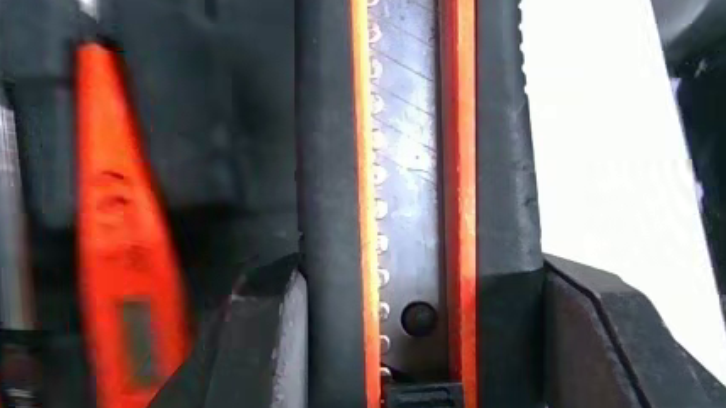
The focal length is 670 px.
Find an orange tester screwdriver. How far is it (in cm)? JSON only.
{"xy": [136, 307], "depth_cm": 12.4}
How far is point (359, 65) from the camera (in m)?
0.100
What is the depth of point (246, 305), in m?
0.085
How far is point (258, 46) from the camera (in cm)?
13.8
